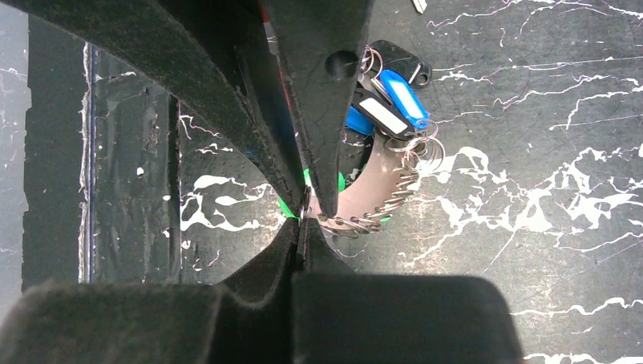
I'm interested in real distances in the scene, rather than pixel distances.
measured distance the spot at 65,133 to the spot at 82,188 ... 46 mm
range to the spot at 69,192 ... 260 mm
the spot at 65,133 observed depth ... 265 mm
